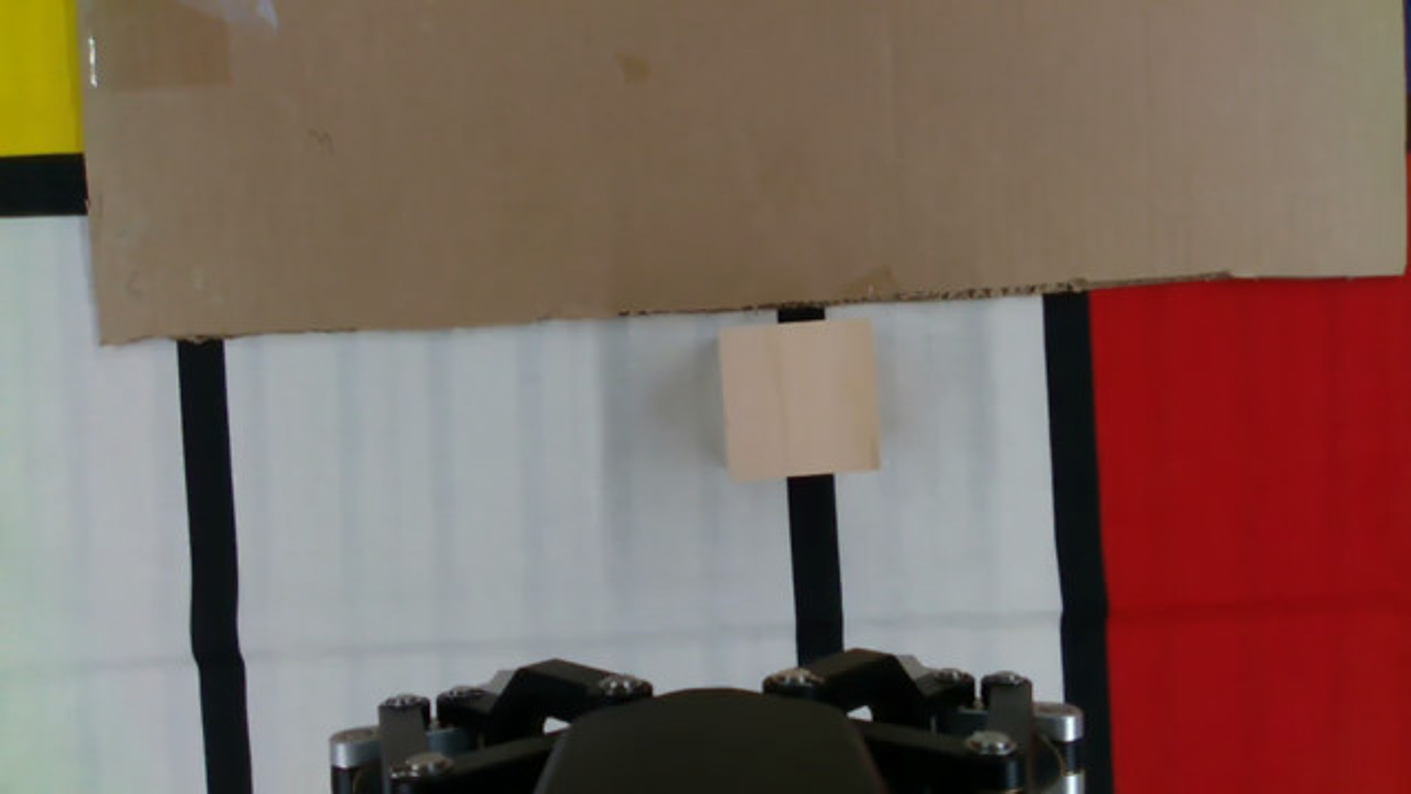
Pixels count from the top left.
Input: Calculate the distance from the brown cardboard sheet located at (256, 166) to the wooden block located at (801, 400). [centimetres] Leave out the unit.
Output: 25.8
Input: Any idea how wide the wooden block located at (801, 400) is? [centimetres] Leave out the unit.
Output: 5.9
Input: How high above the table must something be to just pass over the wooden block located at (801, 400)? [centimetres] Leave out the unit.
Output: 5.4
